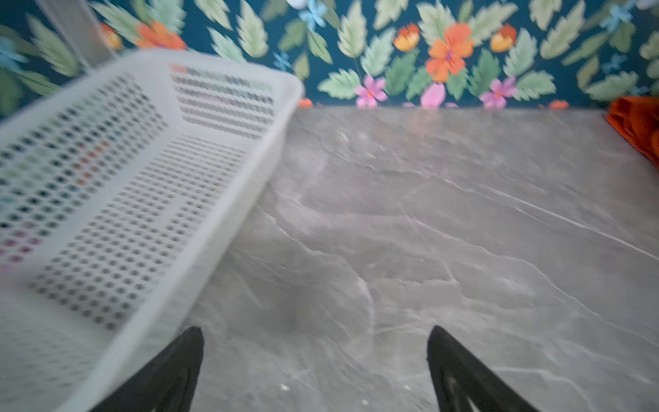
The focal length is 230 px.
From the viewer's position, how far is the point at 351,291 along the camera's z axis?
247 millimetres

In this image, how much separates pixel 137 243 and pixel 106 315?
7.4 cm

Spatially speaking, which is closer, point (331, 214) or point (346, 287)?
point (346, 287)

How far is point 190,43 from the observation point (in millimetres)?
390

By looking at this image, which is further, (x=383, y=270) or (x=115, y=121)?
(x=115, y=121)

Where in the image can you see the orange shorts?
[634,121]

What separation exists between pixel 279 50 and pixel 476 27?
1.060 ft

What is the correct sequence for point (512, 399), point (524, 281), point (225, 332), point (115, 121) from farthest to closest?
point (115, 121) → point (524, 281) → point (225, 332) → point (512, 399)

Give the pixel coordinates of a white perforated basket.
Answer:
(250, 199)

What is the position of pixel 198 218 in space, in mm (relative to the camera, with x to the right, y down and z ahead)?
(-148, 12, 289)

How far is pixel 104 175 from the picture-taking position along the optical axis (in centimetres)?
29.4

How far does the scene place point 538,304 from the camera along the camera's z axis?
23.9 cm

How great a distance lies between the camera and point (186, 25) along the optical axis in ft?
1.223

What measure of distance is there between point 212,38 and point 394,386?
0.512 metres

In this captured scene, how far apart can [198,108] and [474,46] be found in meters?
0.462

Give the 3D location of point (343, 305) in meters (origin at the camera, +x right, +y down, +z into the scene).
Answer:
(0.028, 0.095, 0.239)

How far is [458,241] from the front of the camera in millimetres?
278

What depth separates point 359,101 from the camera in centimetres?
46.1

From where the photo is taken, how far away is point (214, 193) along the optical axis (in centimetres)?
31.0
